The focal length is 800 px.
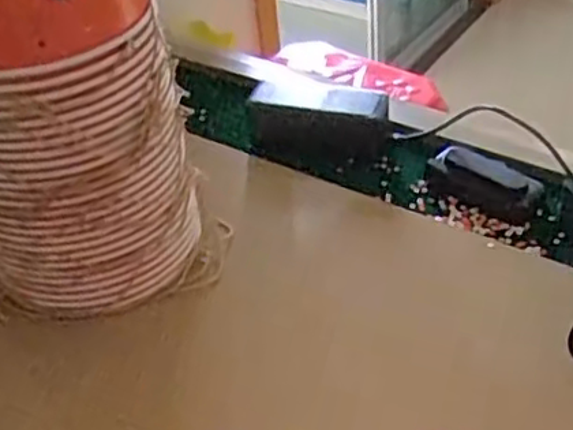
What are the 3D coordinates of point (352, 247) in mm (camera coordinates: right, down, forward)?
(55, 27, 658)

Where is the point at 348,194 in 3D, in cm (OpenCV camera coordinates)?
(5.6, -1.8, 70.6)

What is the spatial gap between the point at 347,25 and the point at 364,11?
0.139 meters

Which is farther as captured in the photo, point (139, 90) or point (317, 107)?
point (317, 107)

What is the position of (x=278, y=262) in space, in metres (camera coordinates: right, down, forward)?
(-0.005, 0.039, 0.651)

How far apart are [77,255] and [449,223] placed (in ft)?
1.019

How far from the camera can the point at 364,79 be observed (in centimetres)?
121.7

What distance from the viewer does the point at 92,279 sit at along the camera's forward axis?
0.607m

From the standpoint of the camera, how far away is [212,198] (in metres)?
0.723

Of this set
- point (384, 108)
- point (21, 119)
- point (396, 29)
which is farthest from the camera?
point (396, 29)

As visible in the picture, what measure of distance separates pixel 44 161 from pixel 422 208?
0.328m

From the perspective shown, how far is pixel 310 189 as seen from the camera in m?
0.719

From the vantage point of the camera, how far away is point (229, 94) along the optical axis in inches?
30.30

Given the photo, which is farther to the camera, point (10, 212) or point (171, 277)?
point (171, 277)

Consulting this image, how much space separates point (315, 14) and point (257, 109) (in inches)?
87.42

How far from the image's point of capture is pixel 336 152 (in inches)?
30.16

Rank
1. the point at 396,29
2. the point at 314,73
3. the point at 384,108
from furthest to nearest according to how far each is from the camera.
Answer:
1. the point at 396,29
2. the point at 314,73
3. the point at 384,108

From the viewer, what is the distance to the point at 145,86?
0.549m

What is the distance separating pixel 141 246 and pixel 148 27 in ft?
0.524

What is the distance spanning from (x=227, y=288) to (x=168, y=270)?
0.155 feet

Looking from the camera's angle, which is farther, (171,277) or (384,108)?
(384,108)

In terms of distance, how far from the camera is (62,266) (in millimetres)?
597

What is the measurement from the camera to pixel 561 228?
0.644 meters
